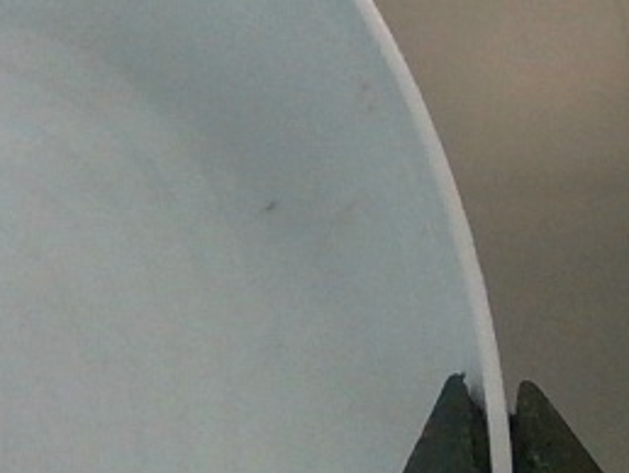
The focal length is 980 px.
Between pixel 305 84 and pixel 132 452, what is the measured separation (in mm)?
52

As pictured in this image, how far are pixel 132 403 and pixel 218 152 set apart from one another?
34 millimetres

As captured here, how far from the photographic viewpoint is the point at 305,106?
0.11m

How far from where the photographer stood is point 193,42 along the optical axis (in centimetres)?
12.0

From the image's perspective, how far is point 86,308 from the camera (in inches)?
5.12

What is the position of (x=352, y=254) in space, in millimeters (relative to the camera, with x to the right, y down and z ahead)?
(4, 2, 108)

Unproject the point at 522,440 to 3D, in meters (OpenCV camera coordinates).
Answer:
(0.018, 0.018, 0.084)

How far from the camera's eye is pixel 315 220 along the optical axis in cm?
11.2

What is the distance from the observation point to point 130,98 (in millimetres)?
128

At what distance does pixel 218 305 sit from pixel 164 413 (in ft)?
0.05

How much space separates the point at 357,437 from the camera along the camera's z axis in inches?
4.28

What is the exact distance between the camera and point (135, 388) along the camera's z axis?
12.6 cm

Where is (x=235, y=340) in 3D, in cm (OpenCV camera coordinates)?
(-0.9, 1.2, 11.9)

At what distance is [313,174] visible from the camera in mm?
111

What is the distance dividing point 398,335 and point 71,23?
0.207 ft

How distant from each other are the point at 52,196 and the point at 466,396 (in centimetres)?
7.0

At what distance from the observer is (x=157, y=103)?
0.411 feet
